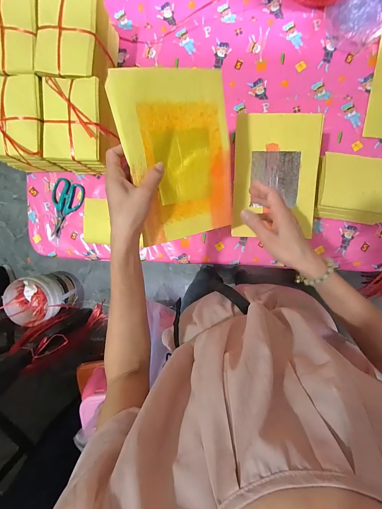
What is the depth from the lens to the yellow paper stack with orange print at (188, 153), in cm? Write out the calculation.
Edge pixels: (161, 68), (182, 238)
Physical size parallel to the image plane: about 25.2 cm
Apparent size = sqrt((182 - 161)^2 + (238 - 68)^2) = 171 px
Focal length: about 240 px
Distance = focal length * physical size / apparent size = 240 * 25.2 / 171 = 35.4 cm
